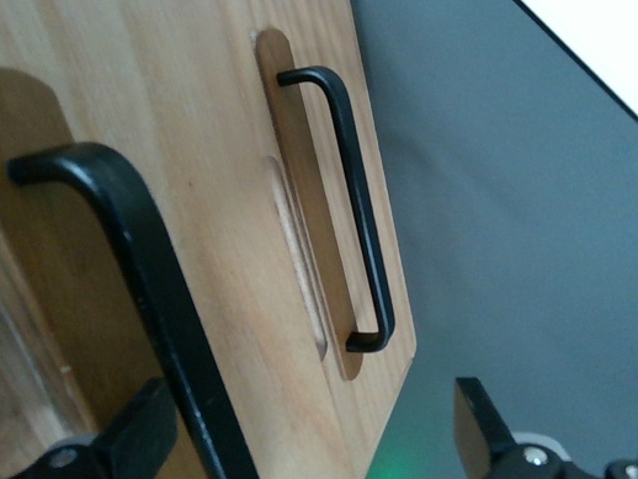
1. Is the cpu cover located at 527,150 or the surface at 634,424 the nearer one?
The camera can't see the cpu cover from here.
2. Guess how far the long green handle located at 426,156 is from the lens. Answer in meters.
I don't see the long green handle anywhere in the frame.
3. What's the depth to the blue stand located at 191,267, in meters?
I'd need a view that shows the blue stand, and this one doesn't.
